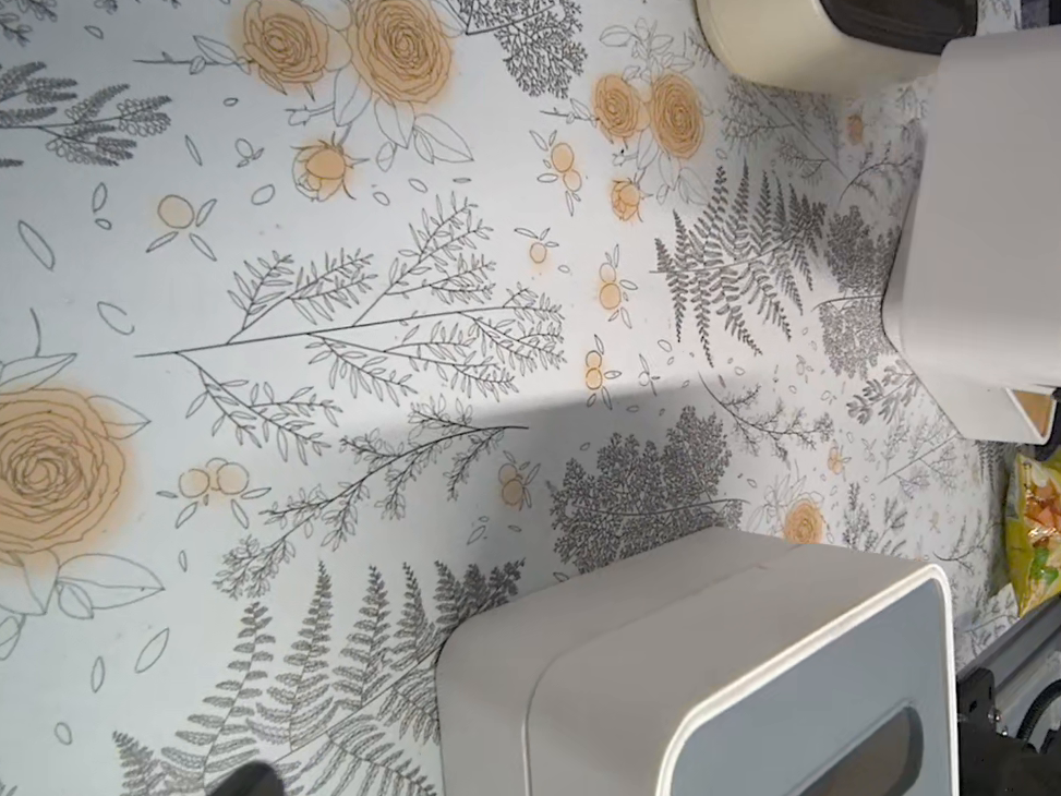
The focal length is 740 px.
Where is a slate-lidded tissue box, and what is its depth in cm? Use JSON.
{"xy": [699, 716], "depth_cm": 20.2}
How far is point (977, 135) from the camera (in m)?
0.276
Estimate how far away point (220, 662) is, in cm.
22.8
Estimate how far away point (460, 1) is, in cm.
28.6
